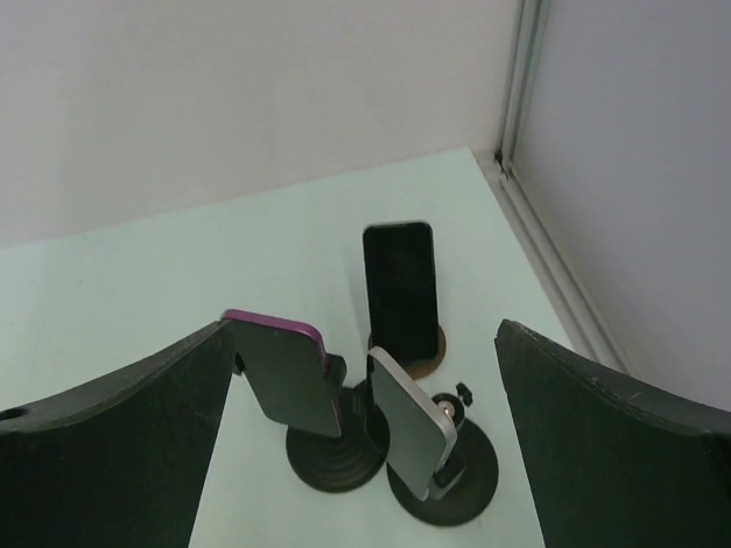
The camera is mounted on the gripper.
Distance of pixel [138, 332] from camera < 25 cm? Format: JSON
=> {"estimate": false}
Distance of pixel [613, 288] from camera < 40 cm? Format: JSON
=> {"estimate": false}
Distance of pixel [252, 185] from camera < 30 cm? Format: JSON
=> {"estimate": false}
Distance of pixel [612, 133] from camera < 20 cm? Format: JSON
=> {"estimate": false}
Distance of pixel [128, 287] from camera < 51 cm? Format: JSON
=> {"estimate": false}
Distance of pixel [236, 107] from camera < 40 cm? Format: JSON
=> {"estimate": false}
